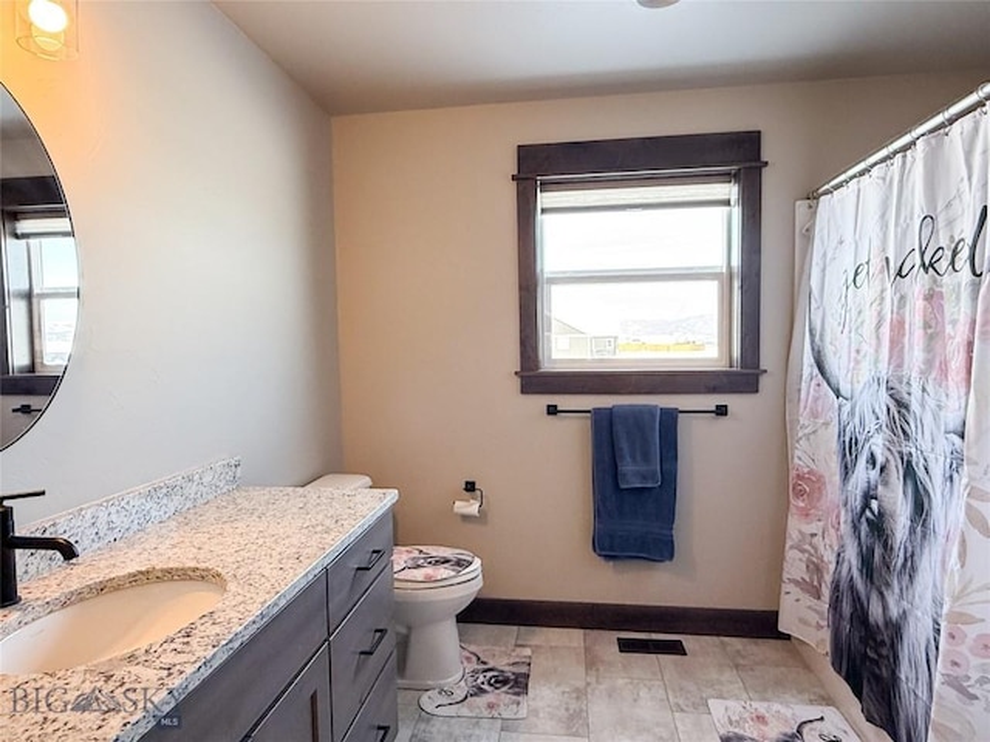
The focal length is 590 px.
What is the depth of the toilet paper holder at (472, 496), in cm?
270.1
